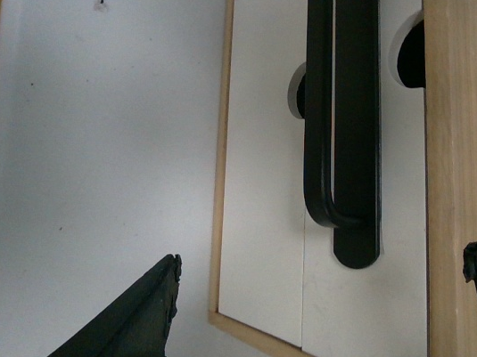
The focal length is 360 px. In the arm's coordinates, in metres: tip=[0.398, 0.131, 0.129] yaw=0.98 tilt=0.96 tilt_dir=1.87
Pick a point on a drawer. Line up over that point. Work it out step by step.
Drawer: pixel (401, 155)
Going straight down, the gripper lands at: (95, 239)
Offset right in the image ≈ 0.082 m
Offset up in the image ≈ 0.045 m
Image right, in the arm's axes = (cos(yaw), sin(yaw)) = (cos(0.98), sin(0.98)) = (0.557, 0.830)
Image up, in the arm's axes = (-sin(yaw), cos(yaw)) = (-0.830, 0.557)
Move = offset right × image right + offset up × image up = 0.082 × (0.557, 0.830) + 0.045 × (-0.830, 0.557) = (0.008, 0.093) m
Target = tip + move = (0.398, 0.131) + (0.008, 0.093) = (0.406, 0.224) m
Length of the move = √(0.008² + 0.093²) = 0.093 m
Lined up before the move (within 0.02 m)? 0.093 ≥ 0.02, so no
